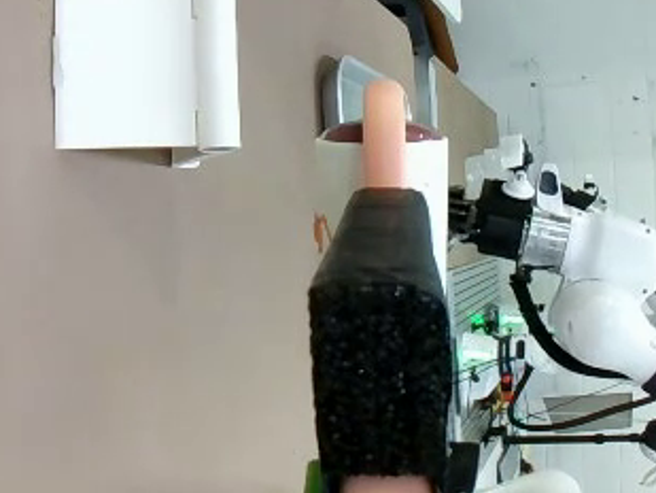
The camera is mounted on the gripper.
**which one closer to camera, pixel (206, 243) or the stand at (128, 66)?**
the stand at (128, 66)

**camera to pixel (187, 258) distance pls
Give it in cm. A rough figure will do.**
58cm

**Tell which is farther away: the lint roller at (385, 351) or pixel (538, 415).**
pixel (538, 415)

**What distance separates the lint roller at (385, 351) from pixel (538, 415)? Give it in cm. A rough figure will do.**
288cm

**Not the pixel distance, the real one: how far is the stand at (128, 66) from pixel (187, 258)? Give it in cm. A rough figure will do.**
17cm

